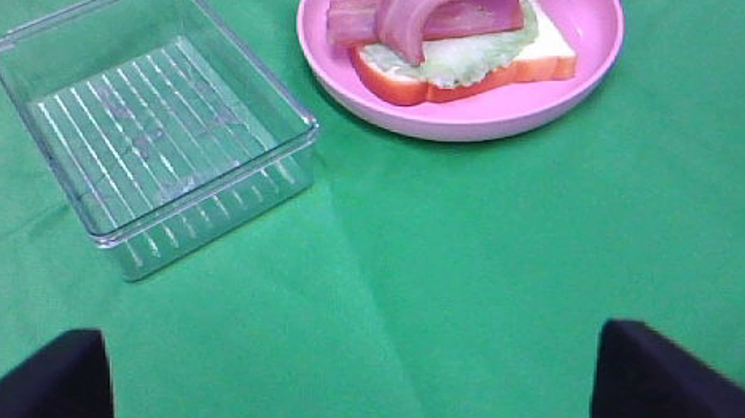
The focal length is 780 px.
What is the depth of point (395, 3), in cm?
49.0
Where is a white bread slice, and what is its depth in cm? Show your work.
Pixel: (467, 65)
Opposite edges: (385, 99), (551, 19)
Size in pixels = √((551 - 385)² + (99 - 19)²) = 184 px
Real size ≈ 12.4 cm
Distance from the camera = focal length × real size / size in pixels = 780 × 12.4 / 184 = 52.6 cm
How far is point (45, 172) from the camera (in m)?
0.485
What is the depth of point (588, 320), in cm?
40.0
